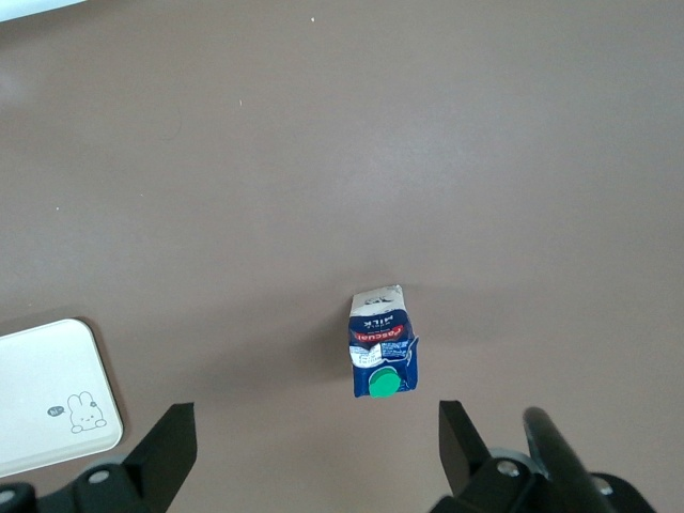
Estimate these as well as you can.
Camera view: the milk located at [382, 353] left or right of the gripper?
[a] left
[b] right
b
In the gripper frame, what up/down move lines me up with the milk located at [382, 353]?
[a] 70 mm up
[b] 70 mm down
b
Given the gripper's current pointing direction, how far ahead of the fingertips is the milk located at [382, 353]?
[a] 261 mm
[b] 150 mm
a
